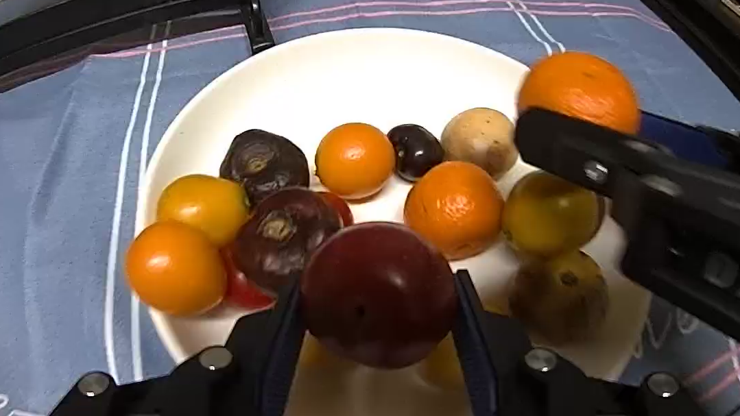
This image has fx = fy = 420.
[request] Suppose a tracker confused the two and placed the mandarin at (578, 90) at the dark red plum at (376, 292)'s location. In the image, is its error toward the right or left?
[reply] Left
[request] If this image had been mistakenly mirrored left-to-right, on which side of the dark red plum at (376, 292) would the mandarin at (578, 90) appear, left or right?
[reply] Left
